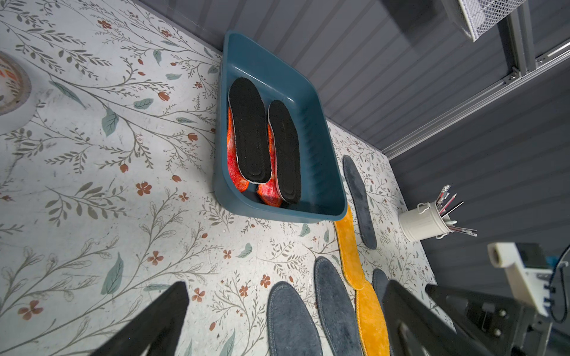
With respect to the white pencil bucket located at [422, 224], the black insole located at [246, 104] is positioned to the left in the frame.
Considering only the image's vertical axis, the way the black insole lies from the white pencil bucket located at [422, 224] is up.
Pushing the black insole to the white pencil bucket located at [422, 224] moves it, in depth from the camera, farther
